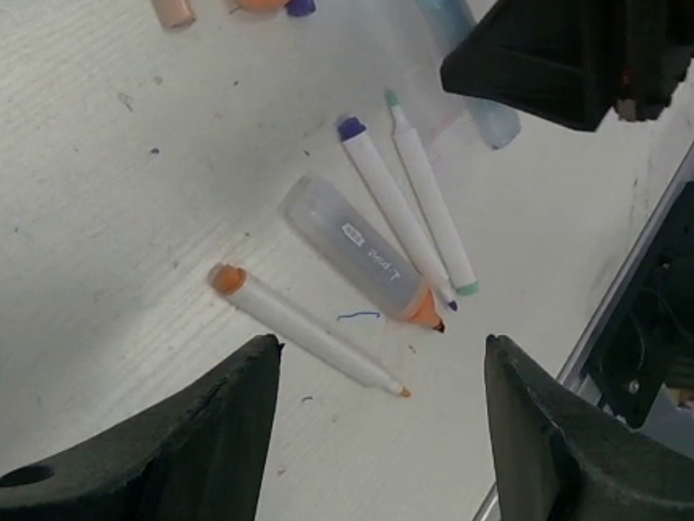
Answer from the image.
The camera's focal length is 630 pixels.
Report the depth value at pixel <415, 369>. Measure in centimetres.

31.5 cm

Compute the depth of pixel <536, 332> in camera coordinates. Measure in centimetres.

36.8 cm

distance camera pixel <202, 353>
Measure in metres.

0.254 m

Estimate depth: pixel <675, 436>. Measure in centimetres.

44.9 cm

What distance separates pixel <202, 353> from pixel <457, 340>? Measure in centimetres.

13.9 cm

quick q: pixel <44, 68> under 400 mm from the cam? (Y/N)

Y

